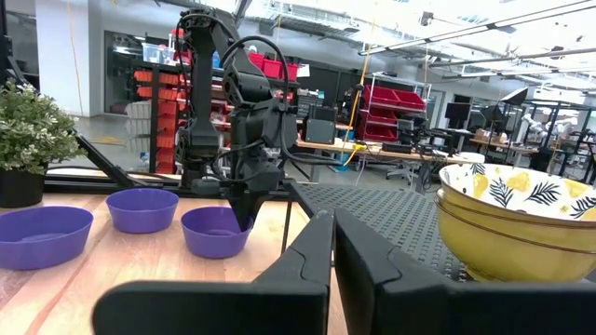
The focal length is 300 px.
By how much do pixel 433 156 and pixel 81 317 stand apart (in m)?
2.898

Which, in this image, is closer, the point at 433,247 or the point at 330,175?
the point at 433,247

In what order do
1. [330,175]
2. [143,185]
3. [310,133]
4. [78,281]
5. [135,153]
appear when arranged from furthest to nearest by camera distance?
[330,175]
[135,153]
[310,133]
[143,185]
[78,281]

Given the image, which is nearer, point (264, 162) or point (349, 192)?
point (349, 192)

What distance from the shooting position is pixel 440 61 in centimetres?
486.0

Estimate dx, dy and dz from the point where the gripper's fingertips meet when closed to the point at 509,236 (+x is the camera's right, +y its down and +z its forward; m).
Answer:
(0.133, 0.027, 0.094)

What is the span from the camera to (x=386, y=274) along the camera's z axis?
0.200 feet

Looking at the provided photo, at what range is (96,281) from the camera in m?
0.376

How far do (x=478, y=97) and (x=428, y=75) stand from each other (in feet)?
3.081

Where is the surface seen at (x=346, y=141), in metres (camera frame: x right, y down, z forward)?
(0.450, -0.261, 2.861)

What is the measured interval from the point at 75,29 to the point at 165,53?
2.893 metres

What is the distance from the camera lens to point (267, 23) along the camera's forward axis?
474.5 centimetres

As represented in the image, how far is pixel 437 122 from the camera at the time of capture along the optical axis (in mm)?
5034

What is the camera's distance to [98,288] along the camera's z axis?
14.37 inches

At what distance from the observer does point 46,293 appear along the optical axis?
13.57 inches

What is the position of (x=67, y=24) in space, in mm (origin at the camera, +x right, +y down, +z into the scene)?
(-3331, -2082, 4289)

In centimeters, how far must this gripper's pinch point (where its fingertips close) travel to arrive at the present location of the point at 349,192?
32.0

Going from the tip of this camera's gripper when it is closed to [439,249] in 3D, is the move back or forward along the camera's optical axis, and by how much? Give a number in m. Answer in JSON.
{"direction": "forward", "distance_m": 0.164}

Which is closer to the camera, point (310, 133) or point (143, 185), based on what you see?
point (143, 185)

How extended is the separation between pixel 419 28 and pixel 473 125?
1694 millimetres

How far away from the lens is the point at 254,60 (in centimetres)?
228.8

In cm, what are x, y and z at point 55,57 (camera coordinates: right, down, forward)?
(-352.3, -162.3, 431.1)

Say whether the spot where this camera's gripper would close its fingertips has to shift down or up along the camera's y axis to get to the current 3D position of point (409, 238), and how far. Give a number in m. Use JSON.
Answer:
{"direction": "down", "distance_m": 0.048}

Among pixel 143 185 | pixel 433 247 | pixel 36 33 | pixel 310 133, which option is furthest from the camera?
pixel 36 33

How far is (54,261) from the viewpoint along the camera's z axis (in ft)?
1.292

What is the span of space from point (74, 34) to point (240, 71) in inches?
208.25

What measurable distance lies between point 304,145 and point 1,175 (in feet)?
6.725
